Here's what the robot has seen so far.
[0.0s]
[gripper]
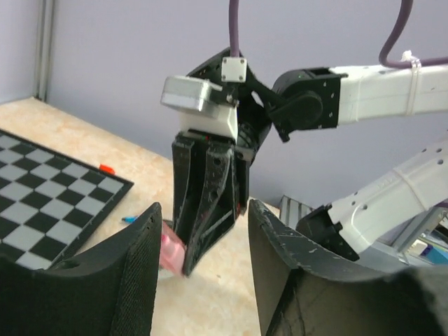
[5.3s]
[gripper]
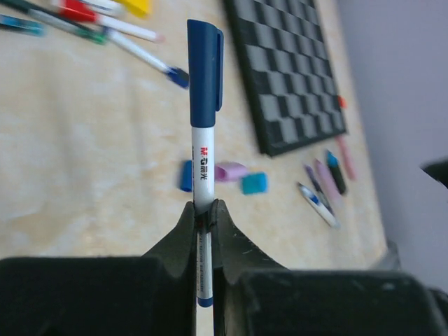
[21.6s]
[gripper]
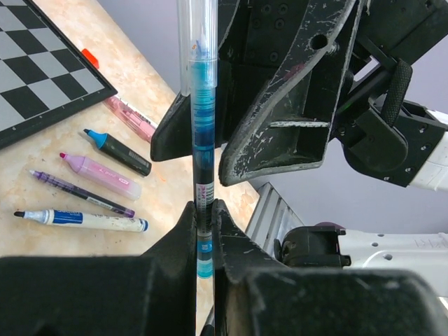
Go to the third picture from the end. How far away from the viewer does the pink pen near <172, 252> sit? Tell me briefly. Somewhere near 26.3 centimeters.
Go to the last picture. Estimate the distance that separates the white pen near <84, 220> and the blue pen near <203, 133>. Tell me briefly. Around 22.5 centimeters, point to point.
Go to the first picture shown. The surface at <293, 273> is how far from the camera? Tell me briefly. 7.7 centimeters or so.
